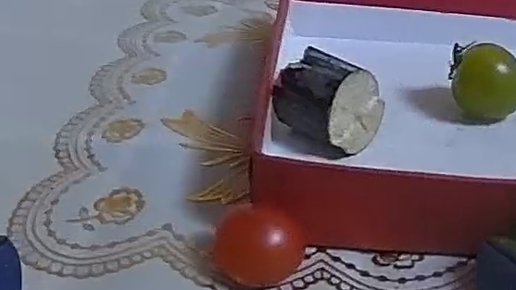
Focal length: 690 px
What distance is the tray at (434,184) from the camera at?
Its depth is about 20.7 cm.

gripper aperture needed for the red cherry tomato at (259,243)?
Maybe 2.7 cm.

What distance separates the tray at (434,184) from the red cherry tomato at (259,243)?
Roughly 5.7 cm.

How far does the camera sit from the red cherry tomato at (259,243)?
Depth: 20.1 cm.

